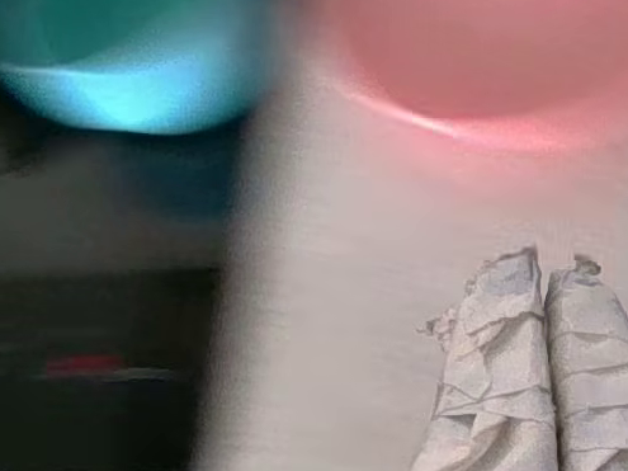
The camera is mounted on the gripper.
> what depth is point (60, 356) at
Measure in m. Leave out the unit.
0.371
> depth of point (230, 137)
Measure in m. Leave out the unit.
0.409
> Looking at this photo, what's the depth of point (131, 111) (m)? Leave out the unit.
0.408
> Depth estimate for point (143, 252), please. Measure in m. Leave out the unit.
0.387
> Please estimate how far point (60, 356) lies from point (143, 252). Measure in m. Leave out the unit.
0.057
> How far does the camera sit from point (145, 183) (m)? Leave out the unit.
0.409
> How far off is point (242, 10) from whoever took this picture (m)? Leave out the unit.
0.407
